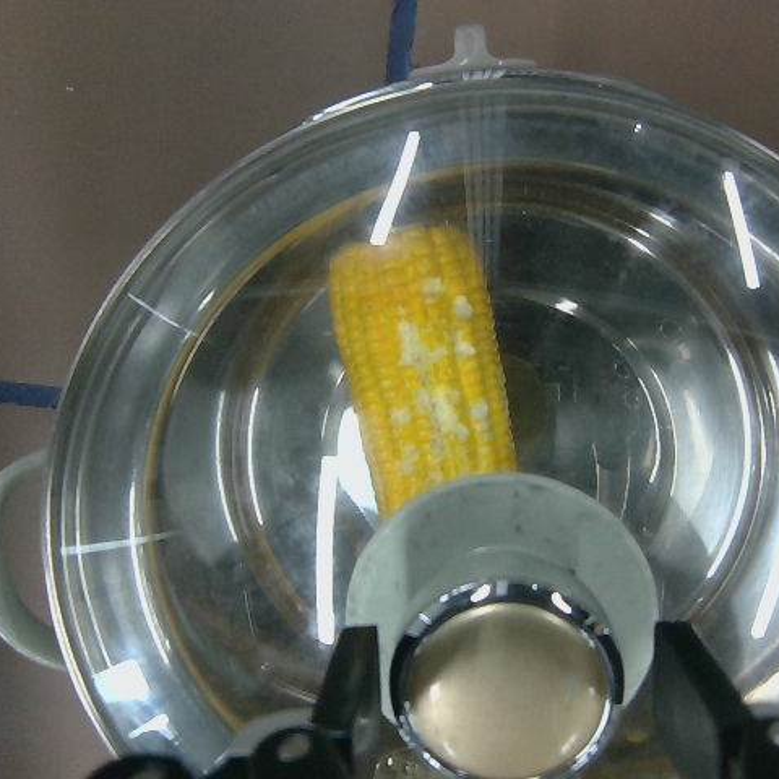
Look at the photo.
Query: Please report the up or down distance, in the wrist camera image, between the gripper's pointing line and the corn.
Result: Up by 7.1 cm
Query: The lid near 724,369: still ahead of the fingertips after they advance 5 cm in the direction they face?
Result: Yes
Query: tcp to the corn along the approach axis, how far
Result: 7.7 cm
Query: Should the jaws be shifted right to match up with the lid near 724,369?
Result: Yes
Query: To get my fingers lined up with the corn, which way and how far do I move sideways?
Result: Left by 2.6 cm
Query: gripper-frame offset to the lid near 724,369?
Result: Right by 7.8 cm / up by 5.7 cm / forward by 10.2 cm
